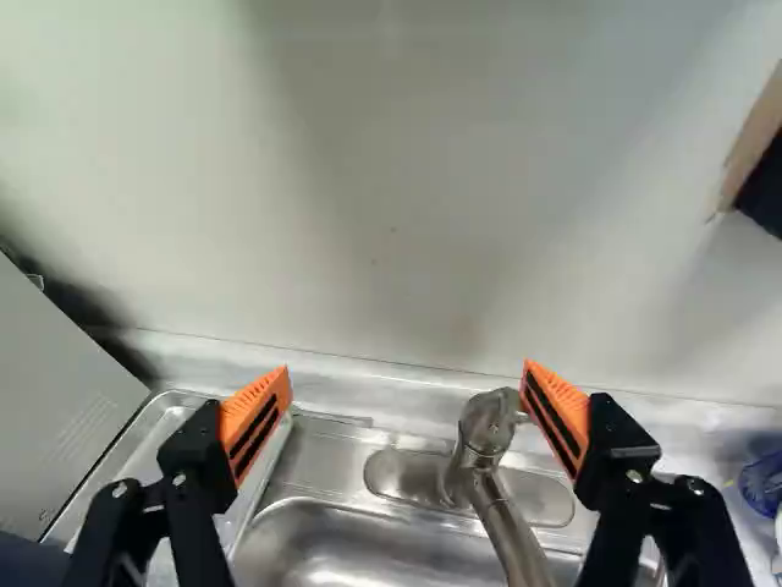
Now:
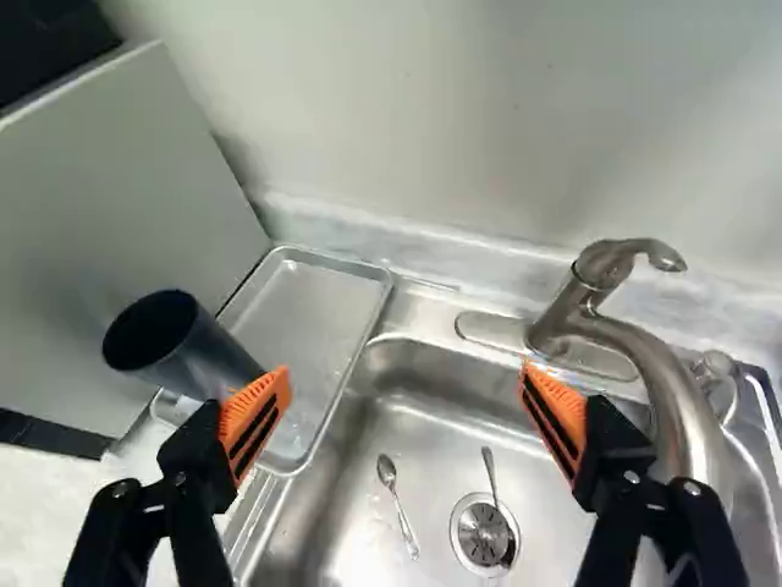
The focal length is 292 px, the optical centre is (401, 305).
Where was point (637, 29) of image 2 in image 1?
[464, 196]
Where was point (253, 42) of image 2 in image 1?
[95, 207]
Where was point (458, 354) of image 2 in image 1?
[368, 515]
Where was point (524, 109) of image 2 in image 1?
[383, 262]
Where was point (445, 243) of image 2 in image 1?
[344, 378]
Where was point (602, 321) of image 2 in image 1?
[493, 506]
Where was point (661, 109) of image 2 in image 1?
[513, 259]
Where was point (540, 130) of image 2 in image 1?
[405, 278]
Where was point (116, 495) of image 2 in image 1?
on the gripper
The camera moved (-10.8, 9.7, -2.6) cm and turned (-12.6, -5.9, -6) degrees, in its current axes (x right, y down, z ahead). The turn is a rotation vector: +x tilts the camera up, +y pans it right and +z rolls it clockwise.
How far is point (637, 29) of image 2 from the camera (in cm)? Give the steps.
Same point in image 1: (464, 196)
Lens distortion: too large to triangulate
Depth by eye ≈ 22.6 cm
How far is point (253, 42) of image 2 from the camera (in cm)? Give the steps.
Same point in image 1: (95, 207)
Lens distortion: too large to triangulate
Depth by eye ≈ 32.3 cm
